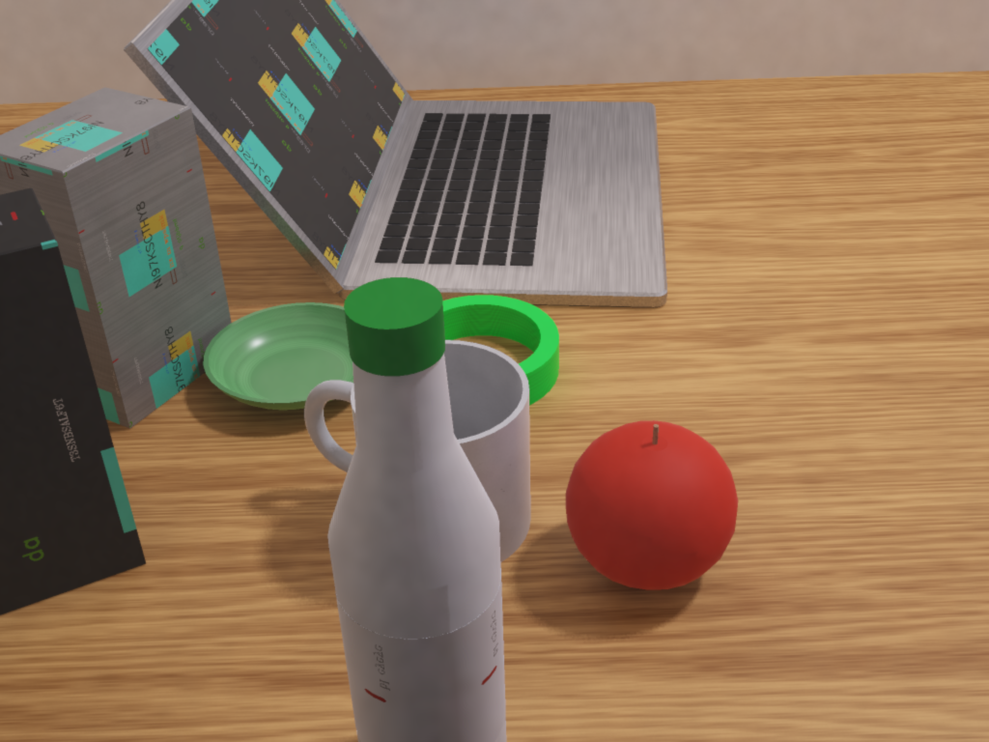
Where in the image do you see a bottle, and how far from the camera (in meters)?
[414,537], 0.376 meters

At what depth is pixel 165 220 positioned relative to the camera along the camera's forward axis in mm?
661

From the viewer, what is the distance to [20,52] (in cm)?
107.6

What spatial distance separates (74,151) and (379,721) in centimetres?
35.2

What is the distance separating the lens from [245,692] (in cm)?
52.2

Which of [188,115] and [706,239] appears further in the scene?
[706,239]

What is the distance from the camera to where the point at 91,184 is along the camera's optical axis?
60.6 cm

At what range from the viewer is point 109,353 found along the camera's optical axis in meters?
0.65

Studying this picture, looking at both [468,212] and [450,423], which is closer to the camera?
[450,423]

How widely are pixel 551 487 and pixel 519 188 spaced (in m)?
0.34

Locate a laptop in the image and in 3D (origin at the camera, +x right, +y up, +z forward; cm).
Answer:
(413, 161), at (-6.6, 17.0, 94.4)

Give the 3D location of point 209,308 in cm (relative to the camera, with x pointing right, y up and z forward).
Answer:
(-17.6, 3.8, 71.5)

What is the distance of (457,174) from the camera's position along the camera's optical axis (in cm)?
92.3

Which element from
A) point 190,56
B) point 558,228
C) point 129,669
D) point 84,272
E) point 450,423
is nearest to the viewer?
point 450,423

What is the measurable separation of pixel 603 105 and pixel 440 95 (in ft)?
0.53

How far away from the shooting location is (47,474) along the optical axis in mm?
537

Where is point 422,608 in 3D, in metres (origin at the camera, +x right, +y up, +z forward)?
(-0.024, -0.079, 0.386)

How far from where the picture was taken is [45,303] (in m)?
0.49

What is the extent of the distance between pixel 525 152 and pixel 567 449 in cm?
37.4
